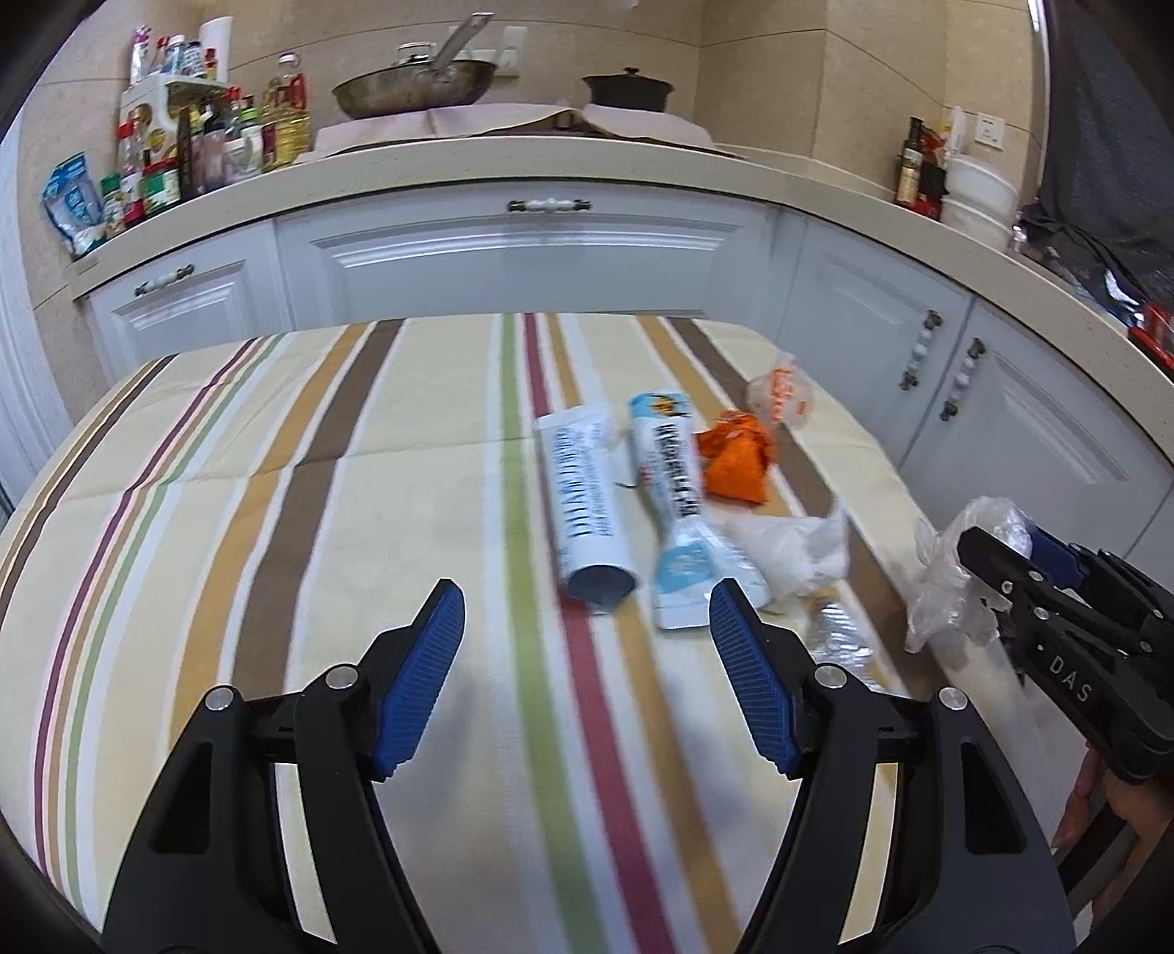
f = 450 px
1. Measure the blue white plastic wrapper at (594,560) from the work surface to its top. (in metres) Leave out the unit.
0.032
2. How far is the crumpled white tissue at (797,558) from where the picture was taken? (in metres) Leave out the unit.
0.165
